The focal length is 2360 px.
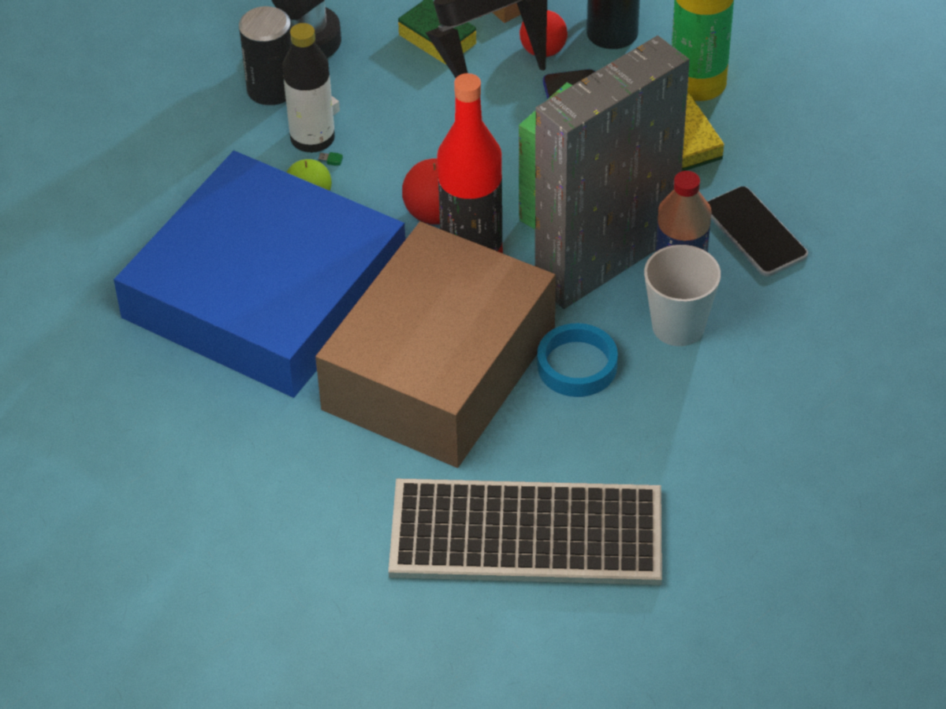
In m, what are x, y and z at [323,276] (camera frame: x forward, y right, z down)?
(2.811, -0.178, -0.092)

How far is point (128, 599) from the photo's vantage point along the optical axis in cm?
260.1

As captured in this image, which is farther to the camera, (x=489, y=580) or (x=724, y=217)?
(x=724, y=217)

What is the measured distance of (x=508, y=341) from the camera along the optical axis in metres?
2.707

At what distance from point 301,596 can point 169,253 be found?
1.608 ft

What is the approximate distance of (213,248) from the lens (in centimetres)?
284.4

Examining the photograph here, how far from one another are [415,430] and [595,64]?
692 mm

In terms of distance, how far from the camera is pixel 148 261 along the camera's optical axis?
9.292 ft

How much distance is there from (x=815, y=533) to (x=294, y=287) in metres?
0.677

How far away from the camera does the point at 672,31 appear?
3.186 meters

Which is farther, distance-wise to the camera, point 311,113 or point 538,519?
point 311,113

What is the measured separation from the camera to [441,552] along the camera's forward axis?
2.614 metres

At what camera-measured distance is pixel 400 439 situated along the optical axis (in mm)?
2728

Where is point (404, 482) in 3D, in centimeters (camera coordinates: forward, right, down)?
(268.1, -7.7, 14.6)

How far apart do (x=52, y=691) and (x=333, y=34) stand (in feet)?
3.398

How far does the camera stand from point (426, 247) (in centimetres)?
280.1
